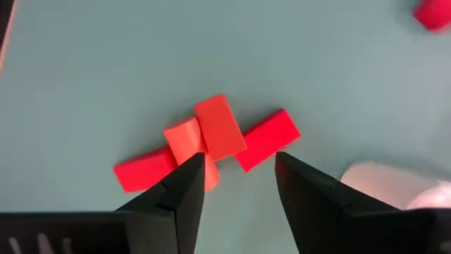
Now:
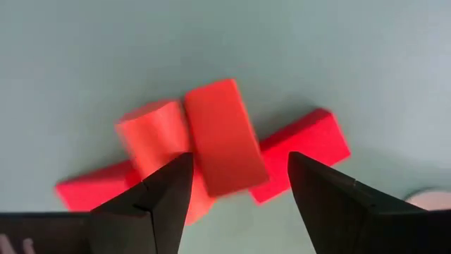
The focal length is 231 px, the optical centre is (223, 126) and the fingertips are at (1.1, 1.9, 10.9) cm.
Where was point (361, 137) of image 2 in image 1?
[308, 127]
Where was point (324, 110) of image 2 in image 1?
[282, 109]
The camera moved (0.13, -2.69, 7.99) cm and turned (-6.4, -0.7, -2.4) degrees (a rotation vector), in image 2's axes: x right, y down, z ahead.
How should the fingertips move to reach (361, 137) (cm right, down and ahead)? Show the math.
Match in image 1: (308, 127)
Lens distortion: small
With the camera's turn undone = (308, 127) rotated by (6.4, 0.7, 2.4) degrees = (312, 105)
Disparity in x = 312 - 361 = -49 px
Pixels from centre = 312 - 223 = 89 px
Depth = (focal length * move right - pixels from centre * move ahead) / disparity = (231 * 0.13 - 89 * 7.99) / (-49) = (30.03 - 711.11) / (-49) = -681.08 / (-49) = 13.9 cm
Right of the camera = (x - centre x) * depth / focal length = (361 - 223) * 13.9 / 231 = 8.3 cm
Down from the camera = (y - centre y) * depth / focal length = (137 - 126) * 13.9 / 231 = 0.7 cm
Offset = (right, down, depth) - fingertips = (8.3, 0.7, 13.9) - (1.1, 1.9, 10.9) = (7.2, -1.2, 3.0) cm
Would the fingertips close on that exact spot? no
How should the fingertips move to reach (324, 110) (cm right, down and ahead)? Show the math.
Match in image 1: (282, 109)
Lens distortion: small
With the camera's turn undone = (282, 109) rotated by (6.4, 0.7, 2.4) degrees = (287, 85)
Disparity in x = 287 - 324 = -37 px
Pixels from centre = 287 - 223 = 64 px
Depth = (focal length * move right - pixels from centre * move ahead) / disparity = (231 * 0.13 - 64 * 7.99) / (-37) = (30.03 - 511.36) / (-37) = -481.33 / (-37) = 13.0 cm
Right of the camera = (x - centre x) * depth / focal length = (324 - 223) * 13.0 / 231 = 5.7 cm
Down from the camera = (y - centre y) * depth / focal length = (110 - 126) * 13.0 / 231 = -0.9 cm
Offset = (right, down, depth) - fingertips = (5.7, -0.9, 13.0) - (1.1, 1.9, 10.9) = (4.6, -2.8, 2.1) cm
Would the fingertips close on that exact spot? no
